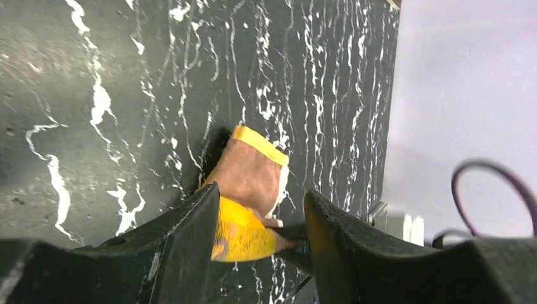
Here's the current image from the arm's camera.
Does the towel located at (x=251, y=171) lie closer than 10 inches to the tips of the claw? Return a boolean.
True
